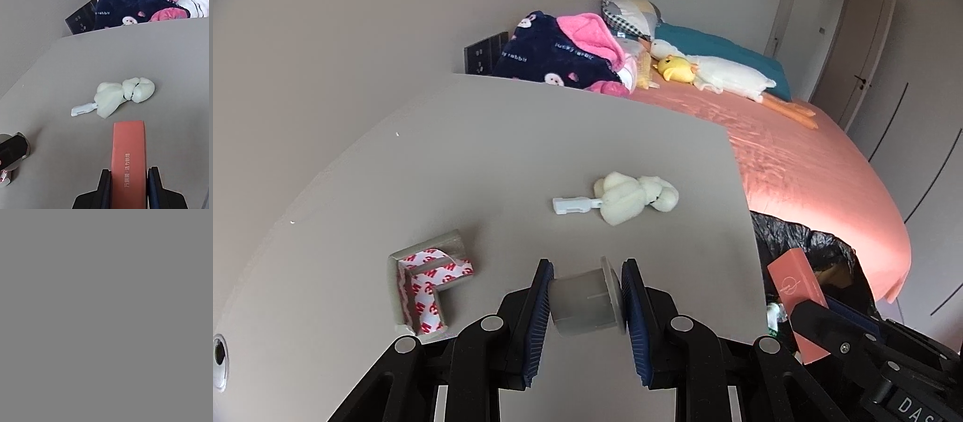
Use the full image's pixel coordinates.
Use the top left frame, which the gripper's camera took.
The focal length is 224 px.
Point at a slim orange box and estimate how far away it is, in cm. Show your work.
Location: (129, 170)
Endpoints: (111, 177), (146, 176)
Apparent size = √((146 − 111)² + (177 − 176)²) = 35 px
Physical size ≈ 1.8 cm
Depth = focal length × physical size ÷ apparent size = 224 × 1.8 ÷ 35 = 11.5 cm
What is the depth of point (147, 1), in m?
0.55
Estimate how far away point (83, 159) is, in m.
0.24
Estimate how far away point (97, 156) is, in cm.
24.0
